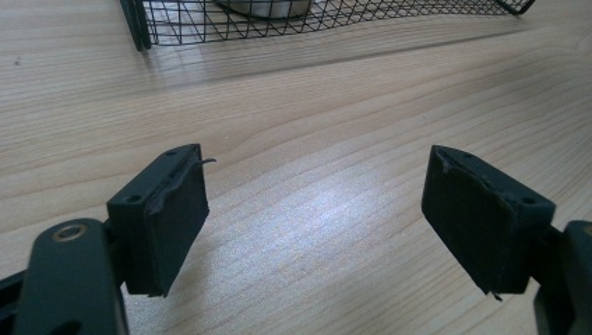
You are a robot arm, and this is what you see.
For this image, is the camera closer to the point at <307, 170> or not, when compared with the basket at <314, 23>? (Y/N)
Y.

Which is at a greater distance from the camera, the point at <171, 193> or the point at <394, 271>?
The farther one is the point at <394, 271>.

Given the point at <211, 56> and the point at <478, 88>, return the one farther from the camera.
The point at <478, 88> is more distant.

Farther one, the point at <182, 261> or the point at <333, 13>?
My answer is the point at <333, 13>.

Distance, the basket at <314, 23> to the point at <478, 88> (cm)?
~13 centimetres

